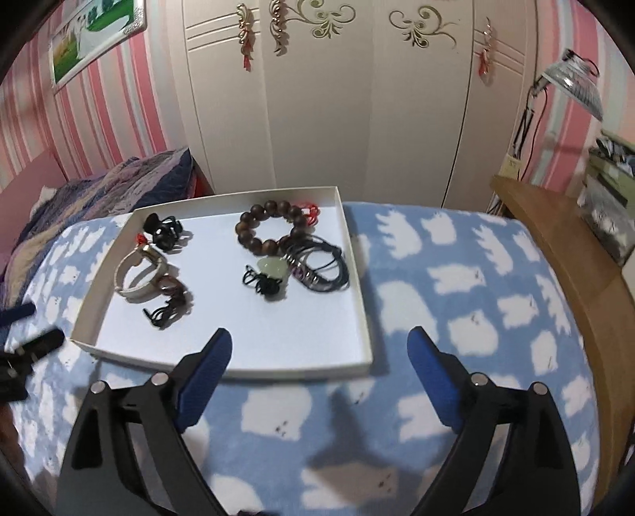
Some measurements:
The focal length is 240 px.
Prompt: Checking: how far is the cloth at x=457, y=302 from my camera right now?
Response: 231 mm

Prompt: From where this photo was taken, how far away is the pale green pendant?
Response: 257 mm

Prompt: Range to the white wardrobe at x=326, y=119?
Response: 842 mm

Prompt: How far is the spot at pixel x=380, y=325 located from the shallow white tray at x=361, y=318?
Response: 33 mm

